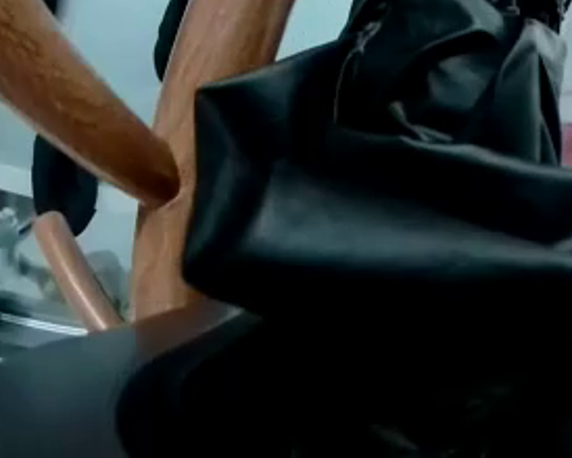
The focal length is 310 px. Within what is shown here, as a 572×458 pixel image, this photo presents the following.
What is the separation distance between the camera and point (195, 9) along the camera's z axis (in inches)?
3.16

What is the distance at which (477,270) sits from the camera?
0.199 feet

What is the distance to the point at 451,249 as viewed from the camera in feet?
0.204

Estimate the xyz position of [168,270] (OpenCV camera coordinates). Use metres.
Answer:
(-0.035, 0.013, 0.100)

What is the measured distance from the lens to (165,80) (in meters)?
0.090

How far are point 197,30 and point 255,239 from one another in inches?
2.34

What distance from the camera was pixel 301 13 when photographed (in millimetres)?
561

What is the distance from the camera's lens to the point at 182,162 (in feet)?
0.298

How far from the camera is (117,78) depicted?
554 millimetres

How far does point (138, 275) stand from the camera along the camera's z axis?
11.1cm

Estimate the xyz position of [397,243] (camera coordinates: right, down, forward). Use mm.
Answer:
(23, 4, 66)

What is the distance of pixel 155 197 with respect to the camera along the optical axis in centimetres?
9.3

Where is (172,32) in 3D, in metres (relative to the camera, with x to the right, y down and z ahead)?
(-0.211, -0.306, 0.478)
